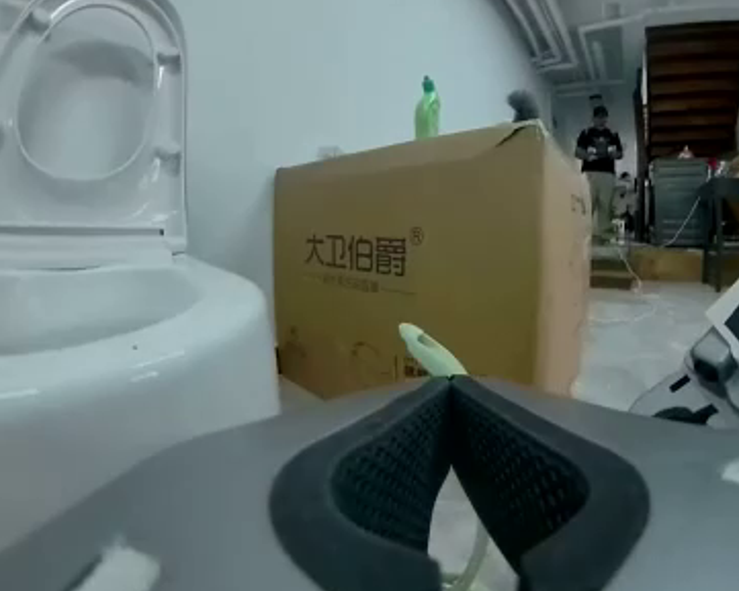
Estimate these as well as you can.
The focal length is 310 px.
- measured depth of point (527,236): 42 cm
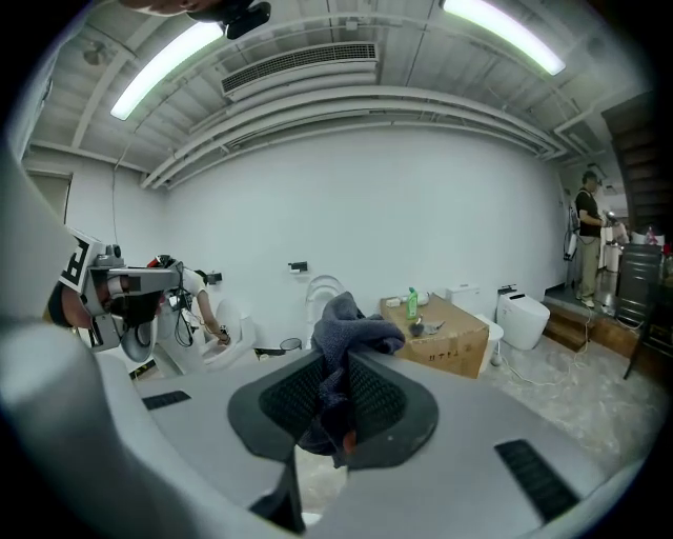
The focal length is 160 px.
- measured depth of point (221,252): 164 cm
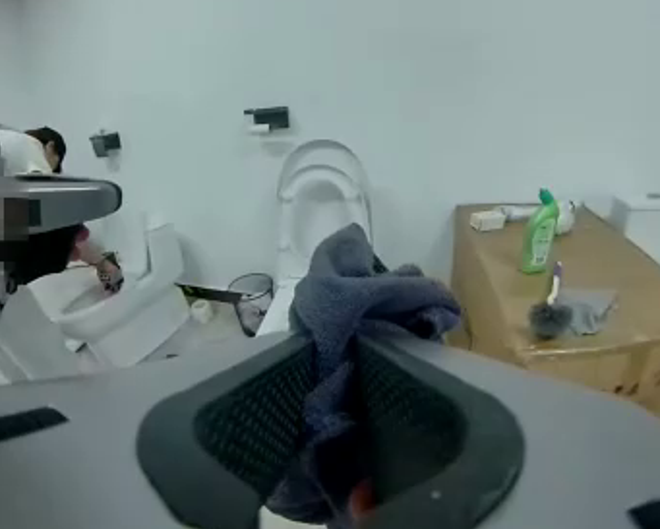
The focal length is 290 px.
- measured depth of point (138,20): 100 cm
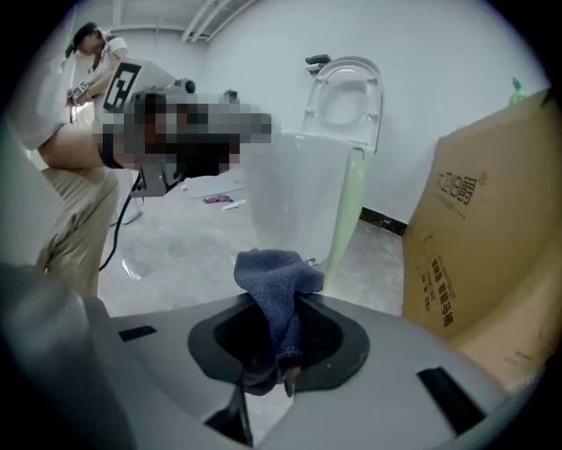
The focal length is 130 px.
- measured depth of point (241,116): 9 cm
